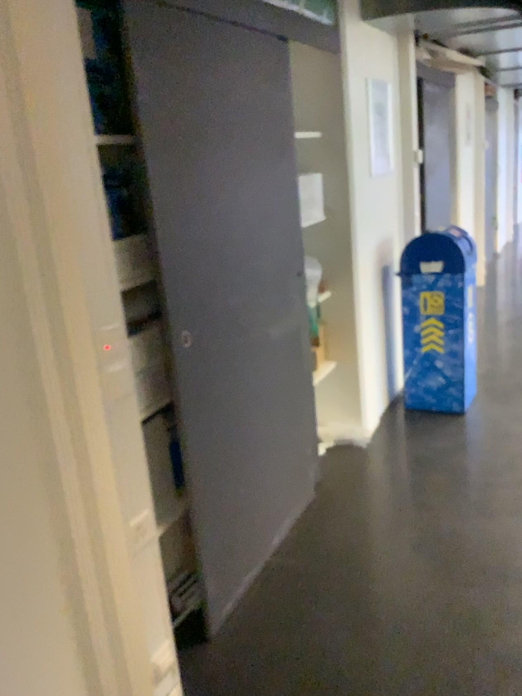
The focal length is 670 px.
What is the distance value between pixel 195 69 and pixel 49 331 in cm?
108

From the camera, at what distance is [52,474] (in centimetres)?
153

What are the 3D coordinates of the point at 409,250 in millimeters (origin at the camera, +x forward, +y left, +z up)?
(3904, -866, 566)

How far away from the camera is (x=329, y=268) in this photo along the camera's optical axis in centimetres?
343

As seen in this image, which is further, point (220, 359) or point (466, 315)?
point (466, 315)

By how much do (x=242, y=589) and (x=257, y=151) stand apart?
1.65 meters

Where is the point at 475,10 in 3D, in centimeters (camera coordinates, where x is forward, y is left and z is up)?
(362, -115, 181)

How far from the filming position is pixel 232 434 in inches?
95.6

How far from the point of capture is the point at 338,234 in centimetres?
341

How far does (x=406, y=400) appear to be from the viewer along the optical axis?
4.11 metres

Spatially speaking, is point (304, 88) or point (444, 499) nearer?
point (444, 499)

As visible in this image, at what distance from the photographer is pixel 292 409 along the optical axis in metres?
2.97

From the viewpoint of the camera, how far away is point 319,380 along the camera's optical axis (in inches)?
137

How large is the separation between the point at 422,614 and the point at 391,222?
8.04ft

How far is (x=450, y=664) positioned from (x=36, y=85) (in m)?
1.97

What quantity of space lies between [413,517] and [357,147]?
187cm

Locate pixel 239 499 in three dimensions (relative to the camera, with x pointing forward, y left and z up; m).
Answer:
(2.48, 0.08, -0.56)

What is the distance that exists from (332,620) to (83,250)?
157 centimetres

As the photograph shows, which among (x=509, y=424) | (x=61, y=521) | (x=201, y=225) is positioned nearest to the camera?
(x=61, y=521)

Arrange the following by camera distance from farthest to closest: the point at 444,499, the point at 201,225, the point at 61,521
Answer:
1. the point at 444,499
2. the point at 201,225
3. the point at 61,521

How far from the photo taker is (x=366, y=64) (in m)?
3.69

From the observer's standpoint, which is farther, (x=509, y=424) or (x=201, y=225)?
(x=509, y=424)

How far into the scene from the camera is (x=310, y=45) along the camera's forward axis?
2.99m
